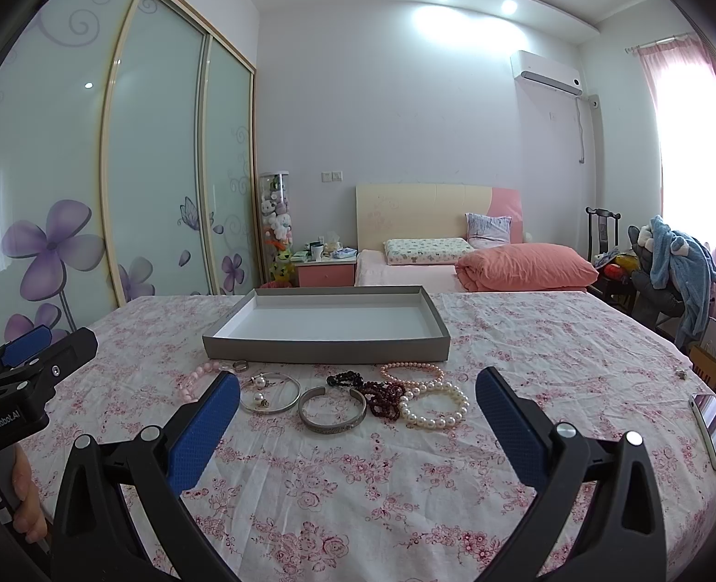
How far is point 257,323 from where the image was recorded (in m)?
0.465

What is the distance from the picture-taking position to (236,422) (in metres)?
0.244

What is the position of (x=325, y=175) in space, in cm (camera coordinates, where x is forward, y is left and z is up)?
(227.3, 28.1, 98.6)

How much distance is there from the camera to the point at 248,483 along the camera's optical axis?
175 millimetres

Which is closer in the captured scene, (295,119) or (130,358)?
(130,358)

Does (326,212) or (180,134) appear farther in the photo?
(326,212)

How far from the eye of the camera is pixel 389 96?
202.7 centimetres

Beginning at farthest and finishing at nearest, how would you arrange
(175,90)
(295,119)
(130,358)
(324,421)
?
(295,119) → (175,90) → (130,358) → (324,421)

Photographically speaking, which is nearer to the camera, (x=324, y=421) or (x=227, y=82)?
(x=324, y=421)

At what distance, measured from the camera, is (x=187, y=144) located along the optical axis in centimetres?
128.4

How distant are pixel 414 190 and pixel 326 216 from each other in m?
0.783

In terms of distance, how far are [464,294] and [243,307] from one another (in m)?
0.436

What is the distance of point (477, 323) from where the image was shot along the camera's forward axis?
0.432 meters

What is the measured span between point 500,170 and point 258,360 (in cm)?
260.3

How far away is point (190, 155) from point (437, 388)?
175.2cm

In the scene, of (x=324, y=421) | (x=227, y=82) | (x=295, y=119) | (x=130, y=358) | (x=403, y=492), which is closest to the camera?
(x=403, y=492)

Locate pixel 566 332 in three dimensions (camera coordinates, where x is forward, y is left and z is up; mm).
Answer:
(372, -342, -69)

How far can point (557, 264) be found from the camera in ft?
3.740

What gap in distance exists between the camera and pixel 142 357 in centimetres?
34.4

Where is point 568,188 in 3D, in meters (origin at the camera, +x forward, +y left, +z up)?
(2.173, -2.153, 1.044)

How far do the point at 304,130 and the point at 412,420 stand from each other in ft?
8.137

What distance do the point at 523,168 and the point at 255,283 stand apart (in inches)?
105.85

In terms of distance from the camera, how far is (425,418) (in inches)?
9.43
